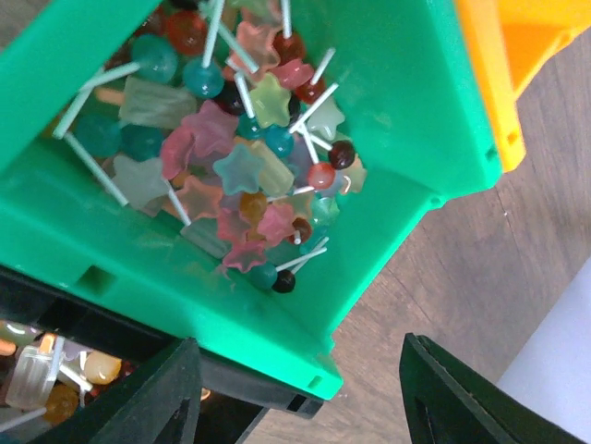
<question>Does the gap between the lens and the spot at 419,323 exceed 22 cm?
a) Yes b) No</question>
<answer>a)</answer>
<question>Next: the spot at 332,17 or the spot at 360,264, which is closer to the camera?
a) the spot at 360,264 b) the spot at 332,17</question>
<answer>b)</answer>
<question>What's the distance from my viewpoint to the spot at 444,219?
a) 46.4 cm b) 28.7 cm c) 74.9 cm</question>
<answer>b)</answer>
<question>Estimate, in the real 3D scene, the distance from the spot at 147,19 to the spot at 419,323.
a) 14.6 cm b) 30.8 cm</question>
<answer>b)</answer>
